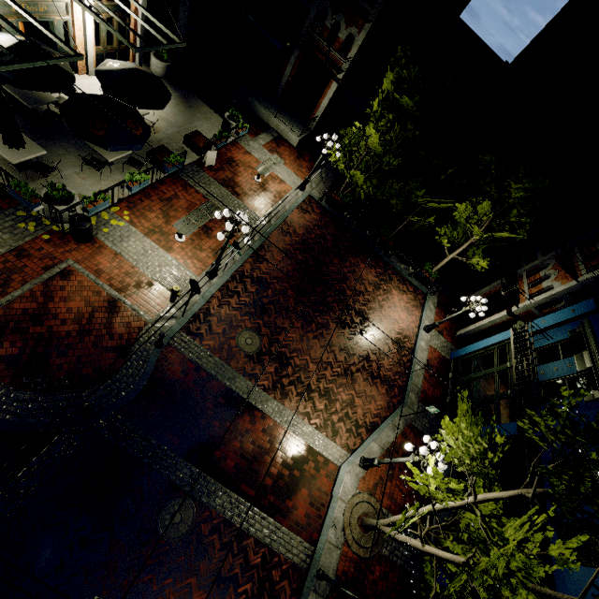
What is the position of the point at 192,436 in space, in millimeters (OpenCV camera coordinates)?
(-3313, 4238, 9258)

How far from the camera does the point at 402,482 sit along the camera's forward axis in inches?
467

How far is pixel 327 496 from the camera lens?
10.3 meters

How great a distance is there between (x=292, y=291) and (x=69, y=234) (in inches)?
339

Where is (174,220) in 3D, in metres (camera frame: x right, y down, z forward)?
(-5.24, -3.32, 12.55)

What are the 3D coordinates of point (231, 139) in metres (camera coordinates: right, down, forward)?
(-3.82, -8.99, 16.88)

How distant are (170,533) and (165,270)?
8.20 m

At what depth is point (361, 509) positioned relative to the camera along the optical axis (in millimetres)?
10539

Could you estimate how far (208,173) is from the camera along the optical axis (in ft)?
48.5

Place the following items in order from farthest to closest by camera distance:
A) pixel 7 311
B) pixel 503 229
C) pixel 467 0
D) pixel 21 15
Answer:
pixel 467 0
pixel 503 229
pixel 21 15
pixel 7 311

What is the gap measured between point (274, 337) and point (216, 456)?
15.6 ft

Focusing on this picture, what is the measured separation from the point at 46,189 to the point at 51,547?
10024 millimetres

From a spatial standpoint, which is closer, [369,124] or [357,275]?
[369,124]

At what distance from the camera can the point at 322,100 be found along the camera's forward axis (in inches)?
766

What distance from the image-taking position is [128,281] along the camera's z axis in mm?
10461

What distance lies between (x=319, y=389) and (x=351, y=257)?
820 cm

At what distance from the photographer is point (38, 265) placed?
938 cm

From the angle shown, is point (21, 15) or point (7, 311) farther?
point (21, 15)

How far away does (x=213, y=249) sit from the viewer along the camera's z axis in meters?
12.8

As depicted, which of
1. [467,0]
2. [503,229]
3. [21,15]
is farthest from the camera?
[467,0]

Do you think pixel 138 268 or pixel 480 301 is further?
pixel 480 301

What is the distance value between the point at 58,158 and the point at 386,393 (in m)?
16.5

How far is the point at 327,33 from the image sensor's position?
17.1m
